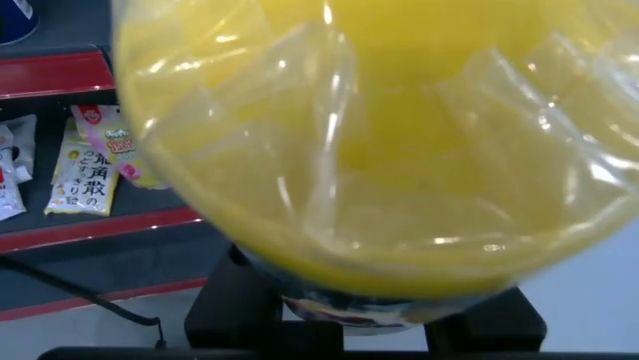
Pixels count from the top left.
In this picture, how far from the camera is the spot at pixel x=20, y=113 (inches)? 30.1
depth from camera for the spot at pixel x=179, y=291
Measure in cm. 109.4
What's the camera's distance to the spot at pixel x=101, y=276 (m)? 1.017
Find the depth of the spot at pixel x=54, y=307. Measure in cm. 102.6
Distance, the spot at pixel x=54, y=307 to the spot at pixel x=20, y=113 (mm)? 624
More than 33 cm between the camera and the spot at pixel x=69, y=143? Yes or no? Yes
